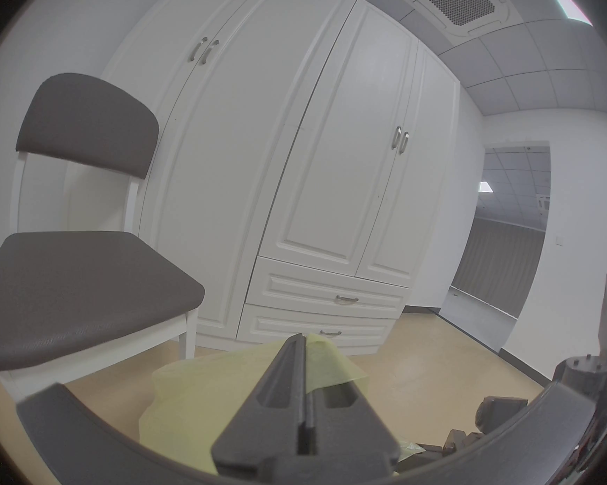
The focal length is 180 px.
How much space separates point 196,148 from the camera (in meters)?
0.453

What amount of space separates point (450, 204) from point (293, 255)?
6.235ft

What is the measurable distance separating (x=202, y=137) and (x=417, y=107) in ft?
2.937

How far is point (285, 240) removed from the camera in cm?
60.0

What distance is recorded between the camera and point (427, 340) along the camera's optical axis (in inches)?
48.00

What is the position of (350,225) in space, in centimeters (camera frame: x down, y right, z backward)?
(-6.2, 17.2, -65.8)

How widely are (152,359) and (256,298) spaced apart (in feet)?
1.484

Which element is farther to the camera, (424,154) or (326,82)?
(424,154)

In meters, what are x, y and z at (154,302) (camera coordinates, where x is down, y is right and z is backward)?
(0.085, -0.210, -0.203)

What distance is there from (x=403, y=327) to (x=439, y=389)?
726mm

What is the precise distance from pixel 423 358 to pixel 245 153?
1510 mm

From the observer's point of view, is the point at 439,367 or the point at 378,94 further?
the point at 439,367

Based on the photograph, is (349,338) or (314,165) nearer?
(314,165)

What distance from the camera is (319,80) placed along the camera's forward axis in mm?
496

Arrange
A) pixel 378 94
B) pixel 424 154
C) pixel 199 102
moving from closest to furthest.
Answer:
1. pixel 199 102
2. pixel 378 94
3. pixel 424 154

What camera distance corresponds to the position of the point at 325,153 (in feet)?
1.866

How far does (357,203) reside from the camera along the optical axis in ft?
2.118

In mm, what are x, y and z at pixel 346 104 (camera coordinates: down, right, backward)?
(-495, 154, -545)

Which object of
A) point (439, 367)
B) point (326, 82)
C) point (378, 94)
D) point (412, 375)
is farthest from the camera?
point (439, 367)

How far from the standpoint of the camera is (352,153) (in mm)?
595

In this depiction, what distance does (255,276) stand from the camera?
0.596 meters

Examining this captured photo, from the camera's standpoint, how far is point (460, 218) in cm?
168.8

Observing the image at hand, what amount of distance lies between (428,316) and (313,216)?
210.7cm
